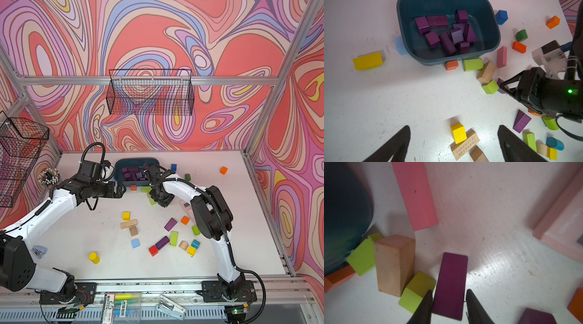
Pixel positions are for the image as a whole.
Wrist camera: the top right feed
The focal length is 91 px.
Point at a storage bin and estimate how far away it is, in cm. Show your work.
Position in the image: (408, 21)
Endpoints: (401, 33), (500, 33)
Size in the image = 500 - 401 = 99 px
True size ≈ 24.2 cm
Depth = focal length · true size / size in the image = 91 · 24.2 / 99 = 22.2 cm
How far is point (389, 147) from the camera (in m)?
0.066
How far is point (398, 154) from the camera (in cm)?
8.0
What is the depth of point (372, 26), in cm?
23.0
